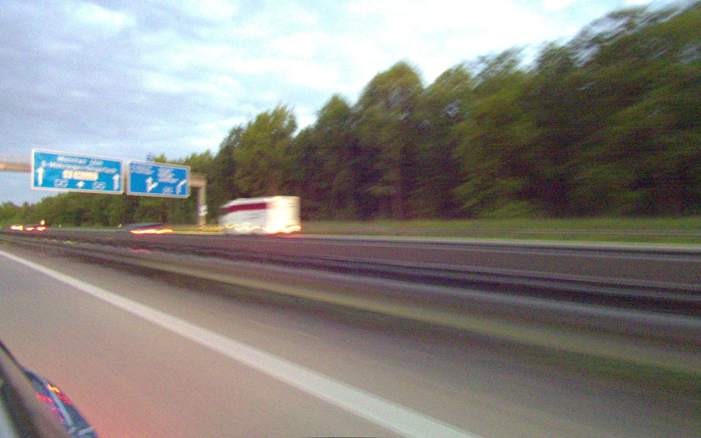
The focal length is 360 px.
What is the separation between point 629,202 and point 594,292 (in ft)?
115

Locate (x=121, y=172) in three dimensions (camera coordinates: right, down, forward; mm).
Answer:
(-28876, -5631, 47072)

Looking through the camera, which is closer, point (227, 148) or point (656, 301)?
point (656, 301)

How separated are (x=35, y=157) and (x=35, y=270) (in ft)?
127

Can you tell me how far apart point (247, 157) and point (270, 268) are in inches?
1932

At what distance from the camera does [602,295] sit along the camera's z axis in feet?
13.7

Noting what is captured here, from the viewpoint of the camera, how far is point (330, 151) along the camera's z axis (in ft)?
199

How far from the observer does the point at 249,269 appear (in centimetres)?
1158

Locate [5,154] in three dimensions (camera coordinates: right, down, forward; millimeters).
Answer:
(-36433, -6556, 39109)

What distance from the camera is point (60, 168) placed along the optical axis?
42.4 meters

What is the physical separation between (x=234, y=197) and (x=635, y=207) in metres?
59.1

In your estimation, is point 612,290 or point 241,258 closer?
point 612,290

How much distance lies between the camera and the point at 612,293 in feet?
13.6

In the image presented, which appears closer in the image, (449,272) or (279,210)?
(449,272)

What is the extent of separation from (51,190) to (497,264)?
52.1 meters

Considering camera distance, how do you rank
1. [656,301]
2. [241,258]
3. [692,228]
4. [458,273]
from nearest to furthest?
[656,301] < [458,273] < [241,258] < [692,228]

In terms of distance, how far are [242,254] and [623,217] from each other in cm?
3626

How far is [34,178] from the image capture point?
4060 centimetres

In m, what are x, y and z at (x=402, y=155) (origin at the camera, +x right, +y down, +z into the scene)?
(7.95, -8.29, 50.00)

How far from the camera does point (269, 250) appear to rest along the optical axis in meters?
5.73

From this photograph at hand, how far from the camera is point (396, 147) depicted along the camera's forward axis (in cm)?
4662

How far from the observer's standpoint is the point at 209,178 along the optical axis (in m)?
76.5

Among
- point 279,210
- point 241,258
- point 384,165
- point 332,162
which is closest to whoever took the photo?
point 241,258
